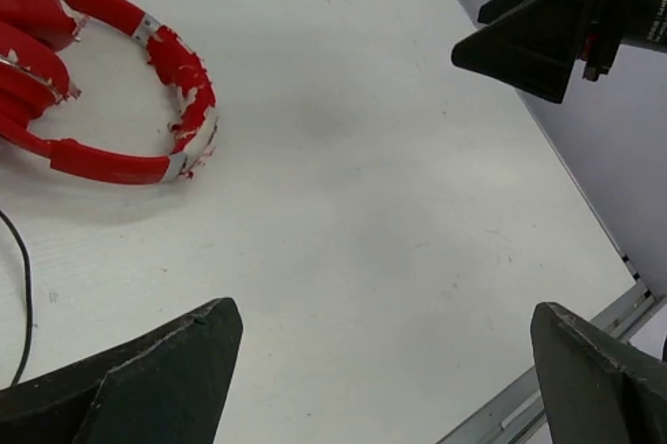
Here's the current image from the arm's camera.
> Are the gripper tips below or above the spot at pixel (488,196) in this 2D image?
below
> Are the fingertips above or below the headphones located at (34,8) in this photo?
below
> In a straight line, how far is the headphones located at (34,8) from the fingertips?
0.313 metres
